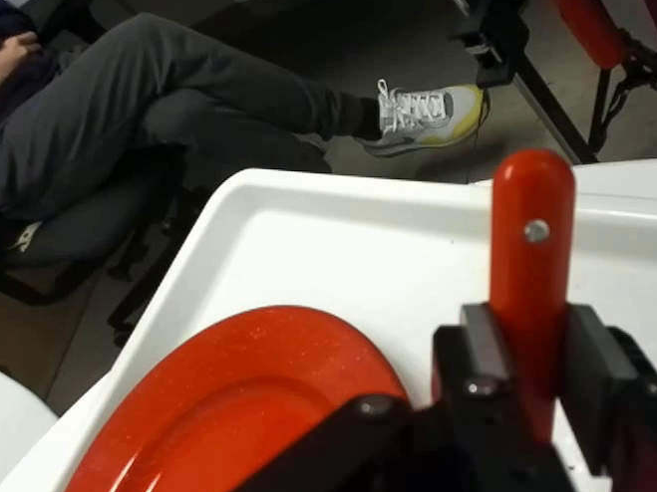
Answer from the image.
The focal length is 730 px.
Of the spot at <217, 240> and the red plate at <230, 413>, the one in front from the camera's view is the red plate at <230, 413>.
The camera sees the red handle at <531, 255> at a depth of 14.9 cm.
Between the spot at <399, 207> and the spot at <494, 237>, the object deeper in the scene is the spot at <399, 207>.
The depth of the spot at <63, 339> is 200.0 cm.
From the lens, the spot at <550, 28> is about 158.1 cm away.
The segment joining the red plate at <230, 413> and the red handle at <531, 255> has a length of 27.3 cm.
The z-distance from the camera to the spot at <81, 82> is 116.9 cm.
